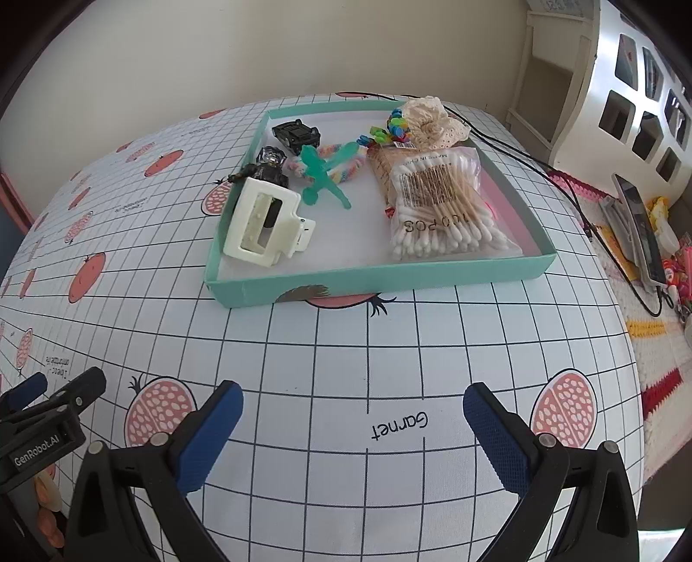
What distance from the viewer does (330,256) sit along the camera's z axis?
17.7 centimetres

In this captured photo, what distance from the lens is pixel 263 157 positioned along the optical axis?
0.658 feet

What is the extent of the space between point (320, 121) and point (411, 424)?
1.182 ft

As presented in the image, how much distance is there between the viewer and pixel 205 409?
7.9cm

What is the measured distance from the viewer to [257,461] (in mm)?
115

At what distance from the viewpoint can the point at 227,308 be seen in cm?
16.0

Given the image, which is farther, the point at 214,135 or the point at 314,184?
the point at 214,135

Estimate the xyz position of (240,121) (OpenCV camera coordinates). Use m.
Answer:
(-0.185, -0.309, 0.339)

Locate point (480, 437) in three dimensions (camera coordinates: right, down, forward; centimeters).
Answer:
(5.1, 5.2, 8.7)

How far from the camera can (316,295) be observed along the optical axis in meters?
0.154

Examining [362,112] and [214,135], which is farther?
[214,135]

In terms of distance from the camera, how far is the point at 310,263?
174 mm

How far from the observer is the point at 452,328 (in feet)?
0.496

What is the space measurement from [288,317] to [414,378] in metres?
0.081

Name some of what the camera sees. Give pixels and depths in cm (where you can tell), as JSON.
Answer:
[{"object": "pastel hair tie", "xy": [346, 166]}, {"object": "black cable", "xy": [539, 171]}, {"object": "shallow teal tray", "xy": [372, 282], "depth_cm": 15.1}, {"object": "lace scrunchie", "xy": [434, 118]}, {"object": "black toy car", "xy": [299, 132], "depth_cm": 22.8}]

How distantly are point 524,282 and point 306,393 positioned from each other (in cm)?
16.9

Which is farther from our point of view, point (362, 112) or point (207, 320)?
point (362, 112)

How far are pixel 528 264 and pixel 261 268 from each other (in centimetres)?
17.9
